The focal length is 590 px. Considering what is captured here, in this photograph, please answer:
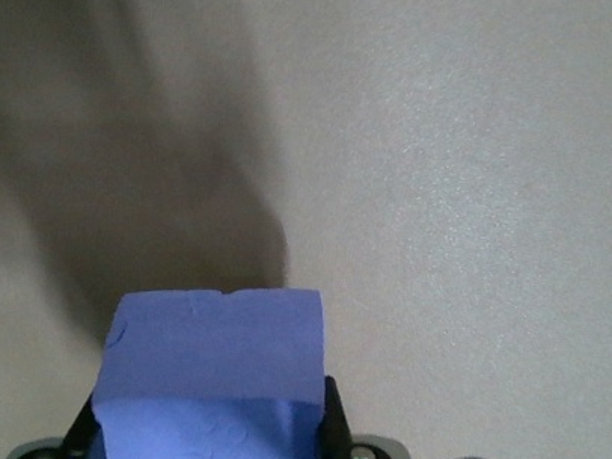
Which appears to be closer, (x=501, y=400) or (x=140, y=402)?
(x=140, y=402)

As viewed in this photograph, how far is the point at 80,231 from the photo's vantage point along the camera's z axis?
0.195 metres

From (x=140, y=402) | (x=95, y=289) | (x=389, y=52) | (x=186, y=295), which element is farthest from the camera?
(x=95, y=289)

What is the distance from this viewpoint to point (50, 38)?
171 millimetres

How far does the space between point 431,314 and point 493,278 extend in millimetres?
25

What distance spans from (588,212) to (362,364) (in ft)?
0.315

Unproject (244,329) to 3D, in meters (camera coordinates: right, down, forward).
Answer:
(-0.016, 0.025, 0.149)

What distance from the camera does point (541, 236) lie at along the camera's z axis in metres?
0.210

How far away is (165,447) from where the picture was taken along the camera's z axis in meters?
0.130

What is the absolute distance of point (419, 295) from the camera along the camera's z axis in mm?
215

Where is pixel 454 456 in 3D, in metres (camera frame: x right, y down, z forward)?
(0.059, 0.091, 0.245)

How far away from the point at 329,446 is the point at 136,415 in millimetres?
42

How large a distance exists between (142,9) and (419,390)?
6.67 inches

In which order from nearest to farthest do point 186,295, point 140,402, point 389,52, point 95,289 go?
point 140,402 → point 186,295 → point 389,52 → point 95,289

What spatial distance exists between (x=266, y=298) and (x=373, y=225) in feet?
0.188

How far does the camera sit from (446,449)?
0.244 meters

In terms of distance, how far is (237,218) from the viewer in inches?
7.80

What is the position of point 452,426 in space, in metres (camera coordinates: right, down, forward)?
(0.057, 0.077, 0.240)

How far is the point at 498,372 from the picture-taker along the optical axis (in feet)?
0.757

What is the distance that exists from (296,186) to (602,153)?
0.335 ft

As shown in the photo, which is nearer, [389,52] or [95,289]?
[389,52]

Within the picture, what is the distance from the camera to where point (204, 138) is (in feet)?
0.612

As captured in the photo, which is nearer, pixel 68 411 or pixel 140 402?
pixel 140 402
